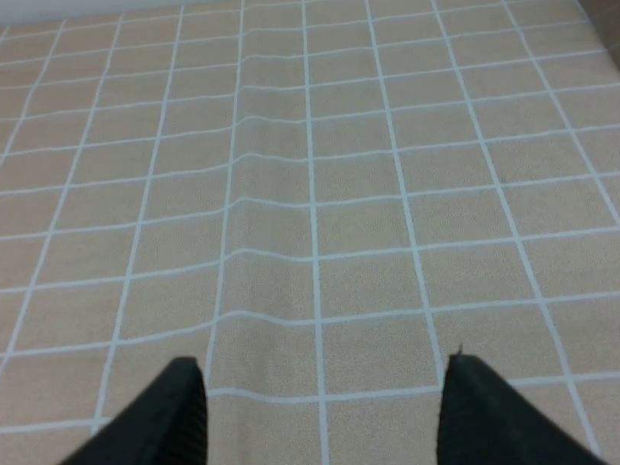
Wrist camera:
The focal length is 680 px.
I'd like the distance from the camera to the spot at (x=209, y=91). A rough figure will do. 448 mm
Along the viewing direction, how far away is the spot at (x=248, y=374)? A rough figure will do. 279 mm
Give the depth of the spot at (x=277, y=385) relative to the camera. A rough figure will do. 274 mm
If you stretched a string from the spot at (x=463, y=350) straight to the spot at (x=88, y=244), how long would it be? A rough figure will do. 193 mm
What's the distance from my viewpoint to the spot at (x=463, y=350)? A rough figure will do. 280 mm
